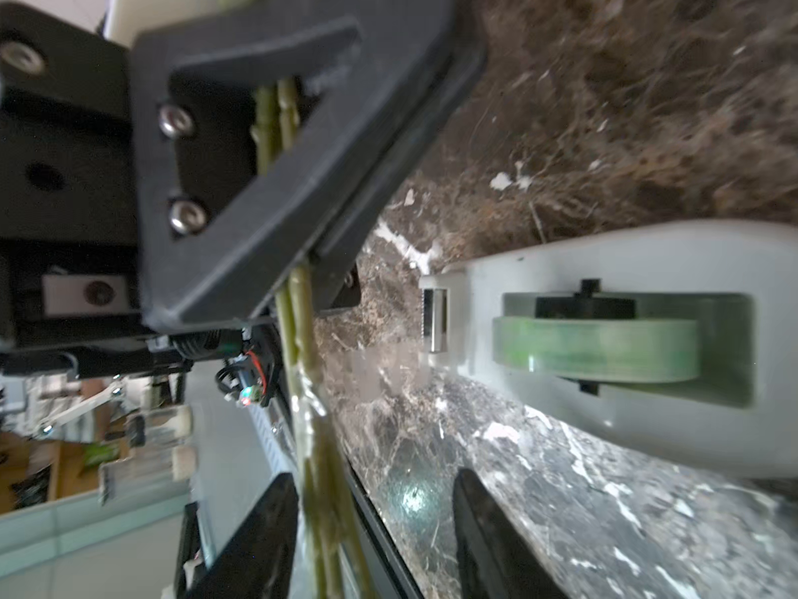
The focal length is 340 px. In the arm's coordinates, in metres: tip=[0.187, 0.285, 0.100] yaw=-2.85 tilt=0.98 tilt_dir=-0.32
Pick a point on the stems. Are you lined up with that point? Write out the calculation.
Stems: at (316, 491)
Where the gripper would land if lowered vertically: (532, 423)
Error right in the picture ≈ 0.007 m, ignoring height (the point only appears left of the landing spot because of the viewpoint)
Error up in the picture ≈ 0.009 m, ignoring height (the point only appears below the landing spot because of the viewpoint)
Picture right, in the arm's axes = (cos(yaw), sin(yaw)) = (cos(-2.85), sin(-2.85)) = (-0.958, -0.287)
Picture up, in the arm's axes = (-sin(yaw), cos(yaw)) = (0.287, -0.958)
Move = error right × picture right + error up × picture up = 0.007 × (-0.958, -0.287) + 0.009 × (0.287, -0.958) = (-0.004, -0.011) m
New position = tip + move = (0.187, 0.285) + (-0.004, -0.011) = (0.183, 0.274) m
Distance to move = √((-0.004)² + (-0.011)²) = 0.012 m
Lined up (within 0.02 m)? 0.012 < 0.02, so yes
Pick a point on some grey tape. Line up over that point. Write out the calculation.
Grey tape: at (622, 337)
Where the gripper would land if lowered vertically: (532, 423)
Error right in the picture ≈ 0.049 m
Error up in the picture ≈ 0.042 m
Picture right, in the arm's axes = (cos(yaw), sin(yaw)) = (cos(-2.85), sin(-2.85)) = (-0.958, -0.287)
Picture up, in the arm's axes = (-sin(yaw), cos(yaw)) = (0.287, -0.958)
Move = error right × picture right + error up × picture up = 0.049 × (-0.958, -0.287) + 0.042 × (0.287, -0.958) = (-0.035, -0.054) m
New position = tip + move = (0.187, 0.285) + (-0.035, -0.054) = (0.152, 0.231) m
Distance to move = √((-0.035)² + (-0.054)²) = 0.064 m
Lined up before the move (within 0.02 m)? 0.064 ≥ 0.02, so no
